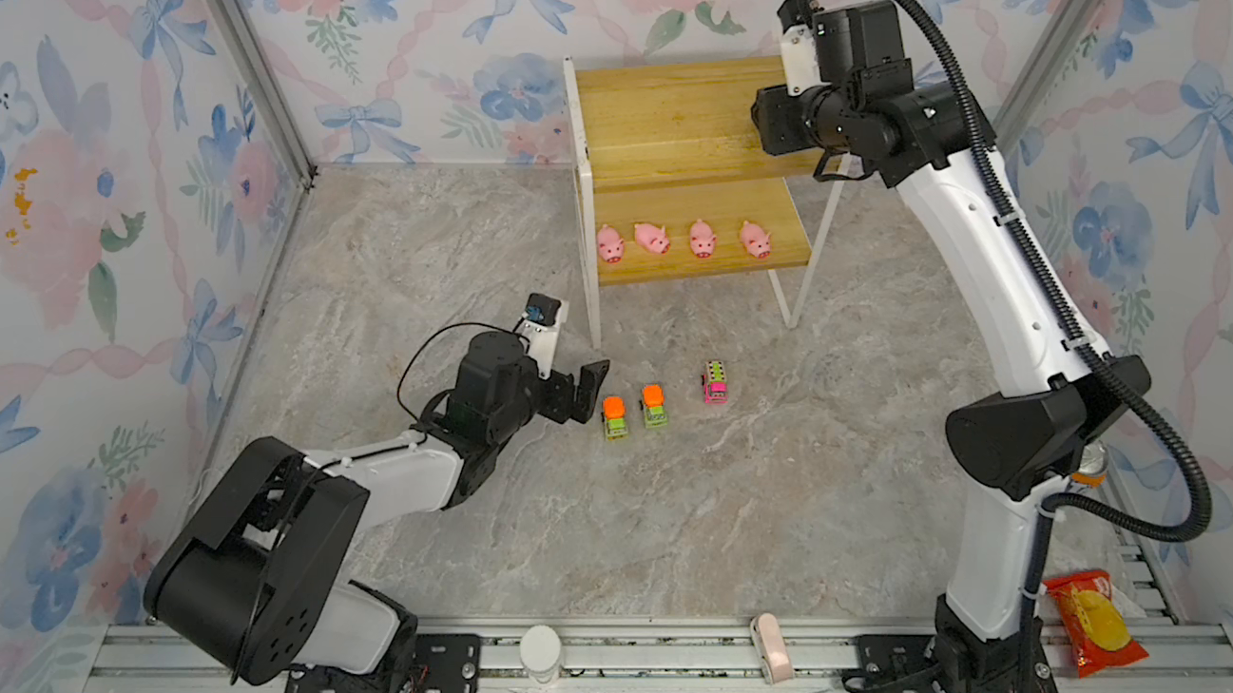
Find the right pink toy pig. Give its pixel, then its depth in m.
(755, 240), 0.897 m
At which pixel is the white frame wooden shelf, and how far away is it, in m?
(678, 183), 0.768 m
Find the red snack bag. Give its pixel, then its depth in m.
(1101, 638), 0.758 m
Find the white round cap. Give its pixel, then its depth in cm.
(541, 647), 70.6 cm
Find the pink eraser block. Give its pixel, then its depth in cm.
(768, 627), 75.6 cm
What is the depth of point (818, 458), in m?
0.912
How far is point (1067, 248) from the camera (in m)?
1.045
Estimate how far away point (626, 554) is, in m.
0.836
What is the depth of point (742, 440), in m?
0.922
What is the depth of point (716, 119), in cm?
81.7
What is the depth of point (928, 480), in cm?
88.8
